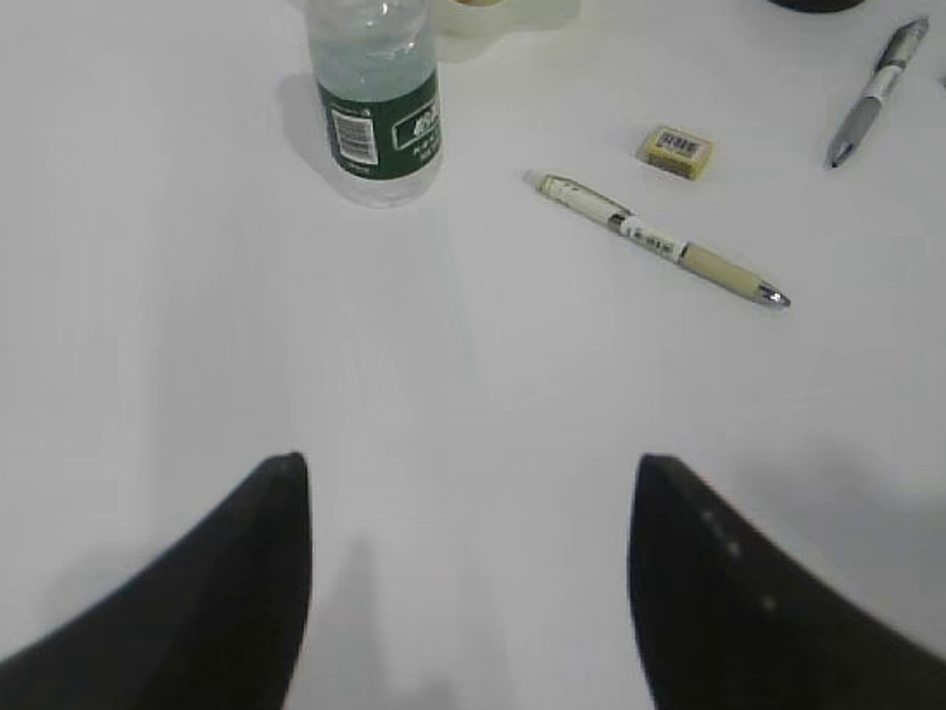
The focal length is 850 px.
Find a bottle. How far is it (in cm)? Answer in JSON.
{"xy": [370, 30], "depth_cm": 36.8}
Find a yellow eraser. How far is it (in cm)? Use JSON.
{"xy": [674, 151], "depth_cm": 45.6}
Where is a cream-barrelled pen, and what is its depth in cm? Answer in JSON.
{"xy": [565, 190], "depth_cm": 44.9}
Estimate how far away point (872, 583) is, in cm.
33.3
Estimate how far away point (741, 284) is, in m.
0.409
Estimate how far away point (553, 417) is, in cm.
37.9
